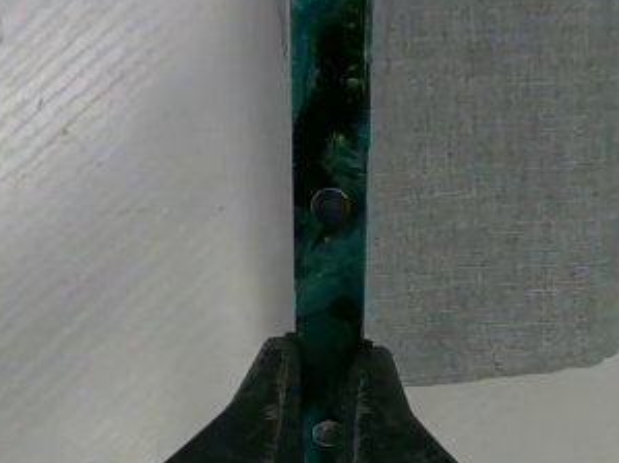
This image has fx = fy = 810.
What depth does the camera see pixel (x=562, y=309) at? About 0.205m
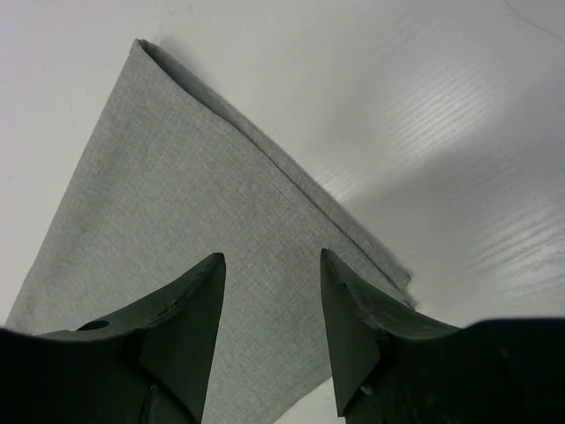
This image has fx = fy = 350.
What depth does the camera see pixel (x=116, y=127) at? About 0.270m
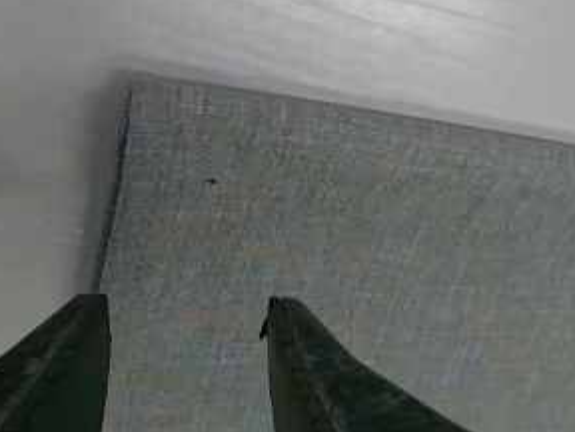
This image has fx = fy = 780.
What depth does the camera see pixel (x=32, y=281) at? About 0.180m
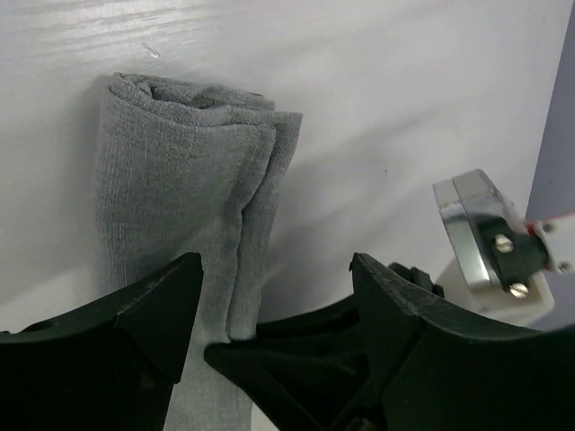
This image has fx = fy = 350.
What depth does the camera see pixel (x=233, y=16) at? About 0.155m
